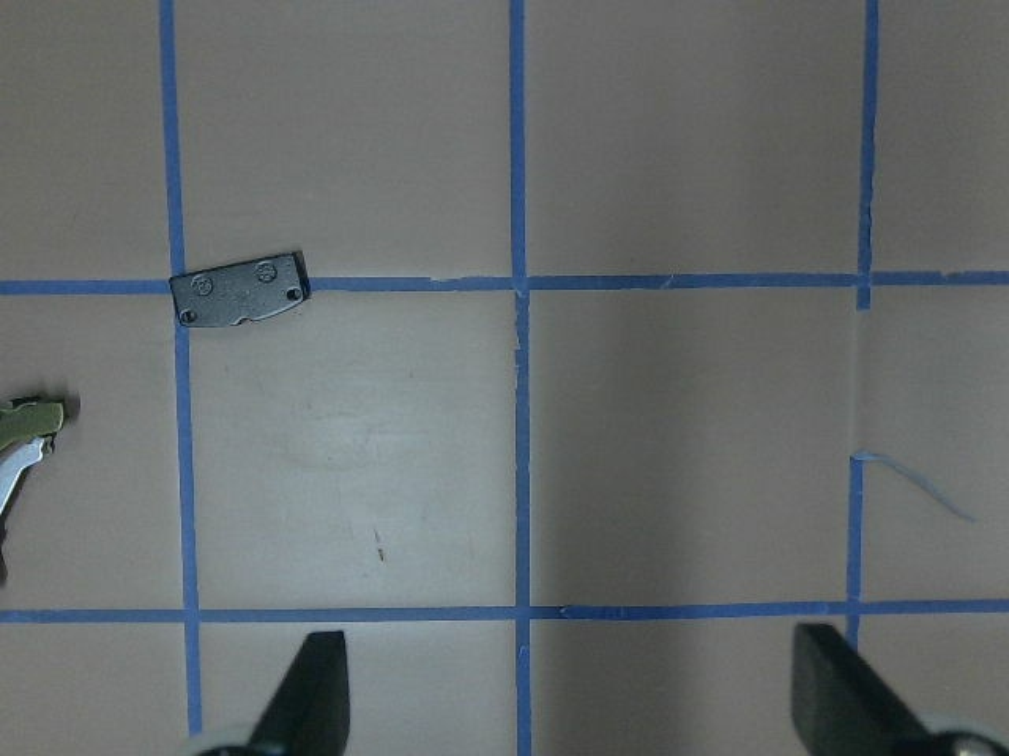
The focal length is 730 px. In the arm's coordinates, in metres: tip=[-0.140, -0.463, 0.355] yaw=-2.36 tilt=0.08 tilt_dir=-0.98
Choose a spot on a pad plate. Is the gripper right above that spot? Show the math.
Pad plate: at (240, 292)
Spot straight below the gripper: (523, 444)
Error right in the image ≈ -0.193 m
Error up in the image ≈ 0.112 m
Image right, in the arm's axes = (cos(yaw), sin(yaw)) = (cos(-2.36), sin(-2.36)) = (-0.710, -0.704)
Image up, in the arm's axes = (-sin(yaw), cos(yaw)) = (0.704, -0.710)
Move = error right · image right + error up · image up = -0.193 · (-0.710, -0.704) + 0.112 · (0.704, -0.710) = (0.216, 0.056) m
New position = tip + move = (-0.140, -0.463) + (0.216, 0.056) = (0.076, -0.407) m
Length of the move = √(0.216² + 0.056²) = 0.223 m
Lined up (within 0.02 m)? 0.223 ≥ 0.02, so no
